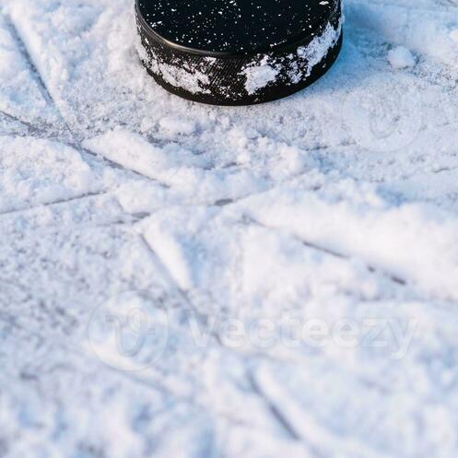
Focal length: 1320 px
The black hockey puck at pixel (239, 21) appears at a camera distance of 0.493 meters.
